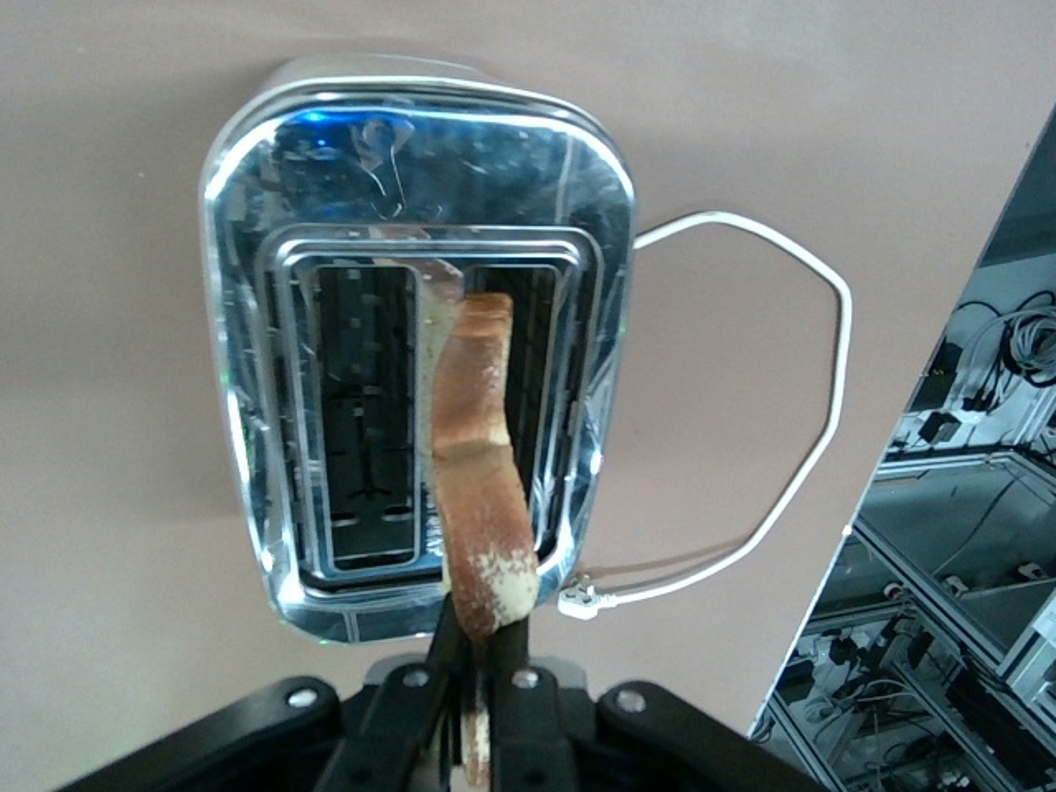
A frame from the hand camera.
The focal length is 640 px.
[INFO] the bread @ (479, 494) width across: 19 mm
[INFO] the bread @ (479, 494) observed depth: 139 mm
